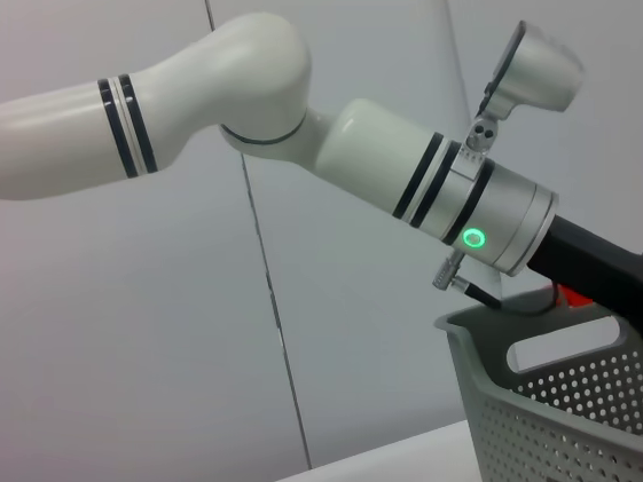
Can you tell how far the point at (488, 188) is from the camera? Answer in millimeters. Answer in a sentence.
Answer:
The point at (488, 188) has a depth from the camera of 451 millimeters.
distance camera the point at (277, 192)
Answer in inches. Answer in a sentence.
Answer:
The point at (277, 192) has a depth from the camera of 35.5 inches.
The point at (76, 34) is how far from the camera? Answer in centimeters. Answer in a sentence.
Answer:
The point at (76, 34) lies at roughly 87.1 centimeters from the camera.
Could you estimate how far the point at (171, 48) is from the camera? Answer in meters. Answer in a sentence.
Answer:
Along the camera's viewing axis, the point at (171, 48) is 0.887 meters out.
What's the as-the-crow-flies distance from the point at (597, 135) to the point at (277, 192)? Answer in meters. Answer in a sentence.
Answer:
The real-world distance between the point at (597, 135) and the point at (277, 192) is approximately 0.391 meters.
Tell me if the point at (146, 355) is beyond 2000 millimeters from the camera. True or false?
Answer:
false
